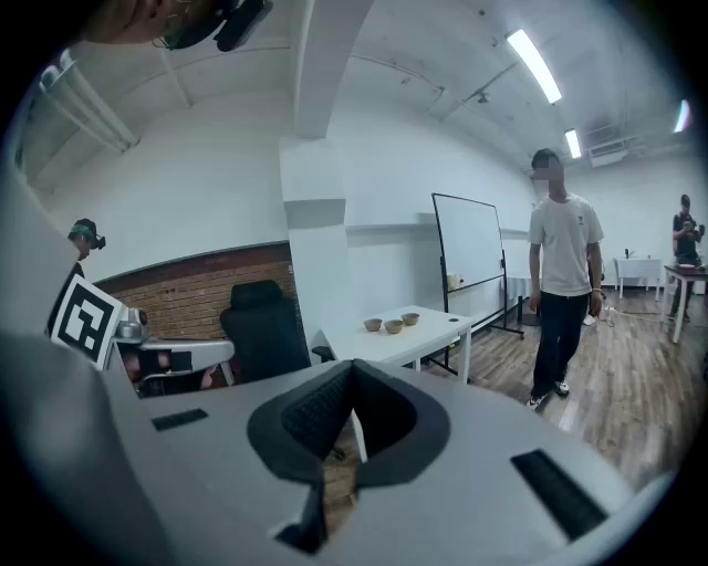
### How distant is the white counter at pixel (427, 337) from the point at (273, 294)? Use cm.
98.7

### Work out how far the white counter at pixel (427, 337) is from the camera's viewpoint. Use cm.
74.1

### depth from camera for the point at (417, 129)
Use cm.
143.5

